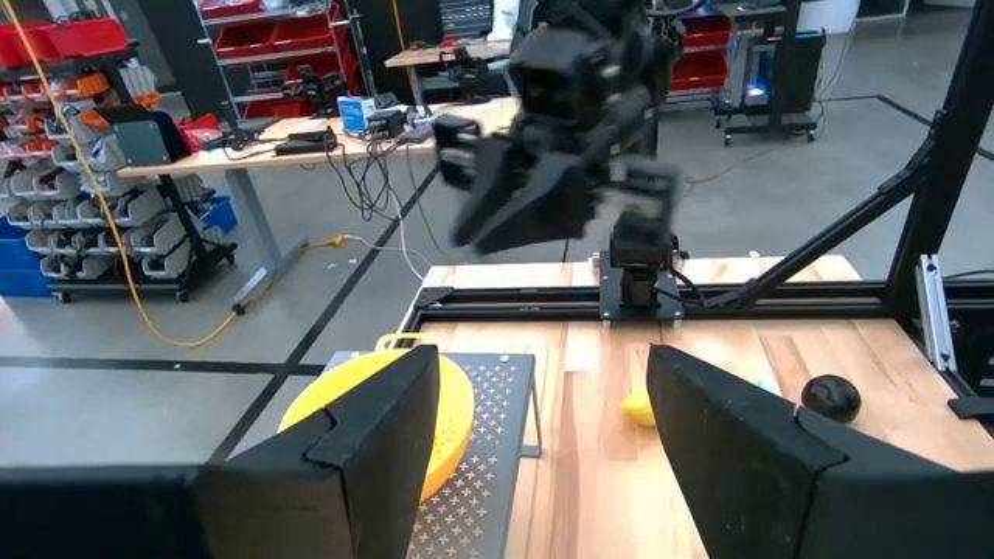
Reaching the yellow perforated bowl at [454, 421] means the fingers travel 4.5 centimetres to the left, 16.5 centimetres down and 21.5 centimetres forward.
